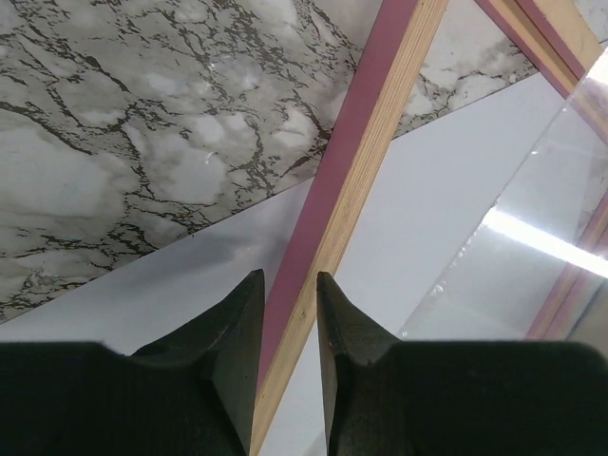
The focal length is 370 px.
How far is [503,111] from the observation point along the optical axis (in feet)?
0.715

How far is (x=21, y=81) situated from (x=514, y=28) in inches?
8.46

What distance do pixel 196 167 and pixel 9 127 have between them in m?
0.055

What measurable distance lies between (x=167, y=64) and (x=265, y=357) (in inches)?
4.96

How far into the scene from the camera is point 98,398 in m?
0.037

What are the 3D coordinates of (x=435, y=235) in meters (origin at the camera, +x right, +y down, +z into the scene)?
(0.079, 0.002, 0.229)

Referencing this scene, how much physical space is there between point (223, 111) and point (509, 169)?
197 millimetres

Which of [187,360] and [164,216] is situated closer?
[187,360]

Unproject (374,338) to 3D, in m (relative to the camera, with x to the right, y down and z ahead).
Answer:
(0.015, 0.023, 0.081)

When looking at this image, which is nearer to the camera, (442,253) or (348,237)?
(348,237)

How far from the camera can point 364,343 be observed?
0.257 ft

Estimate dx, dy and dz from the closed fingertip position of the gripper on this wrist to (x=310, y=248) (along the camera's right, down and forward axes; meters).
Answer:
(0.008, -0.012, 0.013)

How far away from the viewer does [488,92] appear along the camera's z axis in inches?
8.07

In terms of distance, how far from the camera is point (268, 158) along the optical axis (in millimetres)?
151

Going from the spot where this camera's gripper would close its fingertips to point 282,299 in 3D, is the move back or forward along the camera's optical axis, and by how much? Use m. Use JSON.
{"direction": "forward", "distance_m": 0.021}

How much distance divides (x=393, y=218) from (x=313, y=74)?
0.090 meters

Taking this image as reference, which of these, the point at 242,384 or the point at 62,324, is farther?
the point at 62,324

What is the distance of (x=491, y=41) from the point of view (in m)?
0.191

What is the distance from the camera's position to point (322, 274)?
14.0 centimetres

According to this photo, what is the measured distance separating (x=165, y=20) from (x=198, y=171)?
0.162ft

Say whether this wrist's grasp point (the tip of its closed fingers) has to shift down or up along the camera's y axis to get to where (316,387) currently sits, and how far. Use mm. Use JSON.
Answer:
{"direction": "down", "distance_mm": 74}

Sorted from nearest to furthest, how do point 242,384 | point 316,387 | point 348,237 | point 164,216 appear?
point 242,384
point 164,216
point 348,237
point 316,387

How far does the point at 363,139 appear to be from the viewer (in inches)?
5.89

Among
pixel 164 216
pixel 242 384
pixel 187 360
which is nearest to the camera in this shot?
pixel 187 360

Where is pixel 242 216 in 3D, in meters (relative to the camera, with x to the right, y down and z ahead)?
(-0.027, -0.007, 0.155)

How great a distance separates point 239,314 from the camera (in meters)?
0.097

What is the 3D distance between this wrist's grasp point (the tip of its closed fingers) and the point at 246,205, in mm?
35
